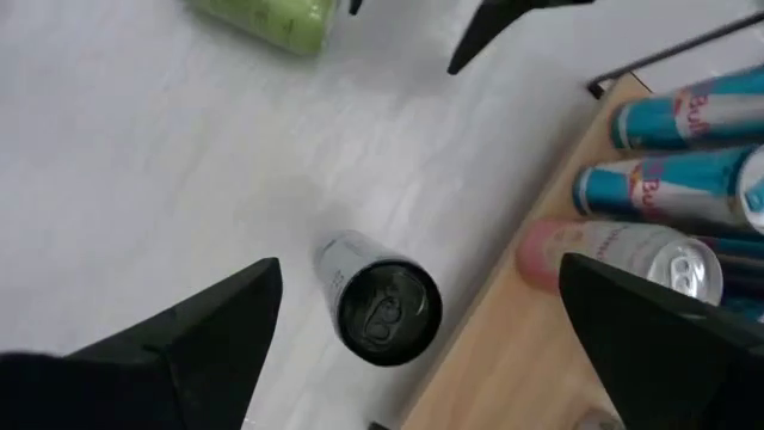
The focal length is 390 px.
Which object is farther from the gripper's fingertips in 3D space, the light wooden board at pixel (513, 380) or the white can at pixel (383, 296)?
light wooden board
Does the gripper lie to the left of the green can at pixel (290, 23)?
no
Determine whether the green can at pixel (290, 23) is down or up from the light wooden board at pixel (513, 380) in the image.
up
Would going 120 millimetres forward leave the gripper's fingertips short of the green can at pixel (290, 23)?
yes
